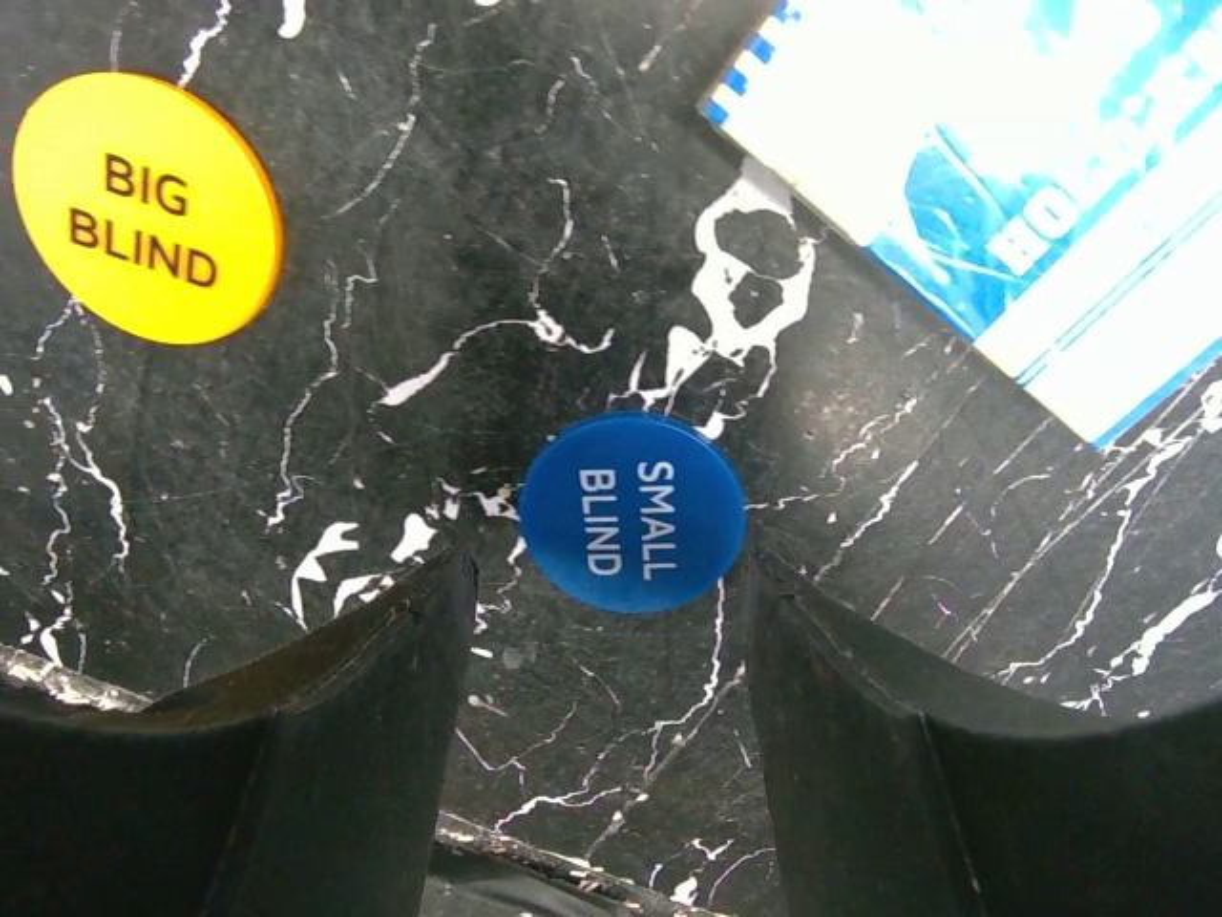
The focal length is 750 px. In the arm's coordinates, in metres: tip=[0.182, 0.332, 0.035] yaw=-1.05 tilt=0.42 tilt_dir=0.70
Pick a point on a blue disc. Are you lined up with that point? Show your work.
Blue disc: at (634, 505)
Where the gripper would land: (610, 527)
Offset right in the image ≈ 0.006 m
Offset up in the image ≈ 0.006 m
Image right, in the arm's axes = (cos(yaw), sin(yaw)) = (cos(-1.05), sin(-1.05)) = (0.498, -0.867)
Image up, in the arm's axes = (-sin(yaw), cos(yaw)) = (0.867, 0.498)
Move = offset right × image right + offset up × image up = 0.006 × (0.498, -0.867) + 0.006 × (0.867, 0.498) = (0.008, -0.002) m
Target = tip + move = (0.182, 0.332) + (0.008, -0.002) = (0.190, 0.330) m
Length of the move = √(0.008² + (-0.002)²) = 0.008 m
Lined up (within 0.02 m)? 0.008 < 0.02, so yes
